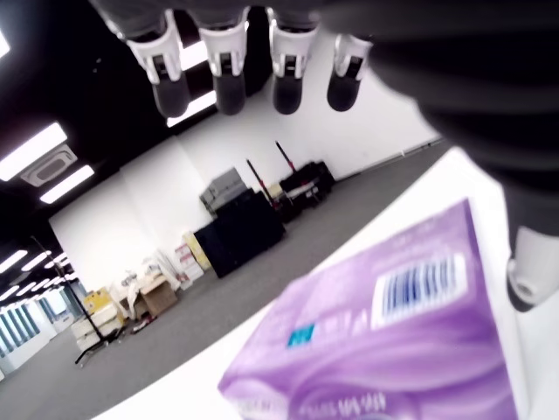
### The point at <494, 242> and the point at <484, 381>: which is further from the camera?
The point at <494, 242>

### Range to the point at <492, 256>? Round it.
~23cm

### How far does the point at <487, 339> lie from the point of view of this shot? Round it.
~10cm

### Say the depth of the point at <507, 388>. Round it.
~10cm

